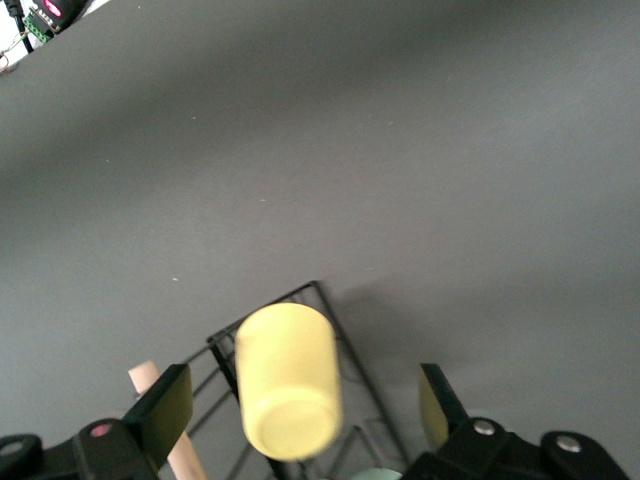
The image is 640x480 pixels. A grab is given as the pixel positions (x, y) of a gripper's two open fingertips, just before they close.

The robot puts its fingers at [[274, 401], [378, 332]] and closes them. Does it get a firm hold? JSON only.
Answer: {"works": false, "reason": "finger_hits_object"}

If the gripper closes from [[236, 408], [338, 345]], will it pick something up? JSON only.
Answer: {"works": true}

